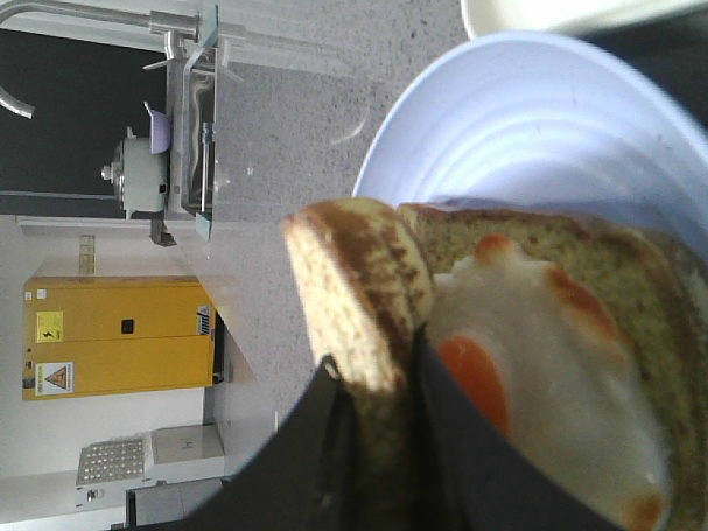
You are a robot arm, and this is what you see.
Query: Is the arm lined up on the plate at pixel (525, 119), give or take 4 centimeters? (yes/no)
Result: No
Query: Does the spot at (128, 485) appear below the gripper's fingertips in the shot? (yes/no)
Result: Yes
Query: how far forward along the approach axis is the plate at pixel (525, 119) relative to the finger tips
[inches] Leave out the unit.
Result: 3
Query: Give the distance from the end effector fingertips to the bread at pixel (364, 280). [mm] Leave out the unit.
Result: 31
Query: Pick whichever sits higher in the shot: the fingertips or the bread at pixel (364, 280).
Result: The bread at pixel (364, 280)
